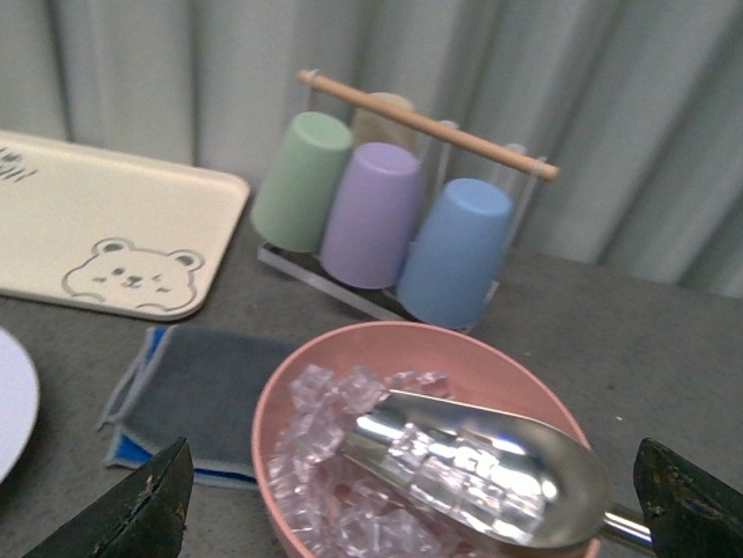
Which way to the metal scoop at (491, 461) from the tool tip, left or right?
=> right
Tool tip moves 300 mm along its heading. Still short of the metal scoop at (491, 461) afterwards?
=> no
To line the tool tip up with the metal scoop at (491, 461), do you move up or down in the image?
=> down
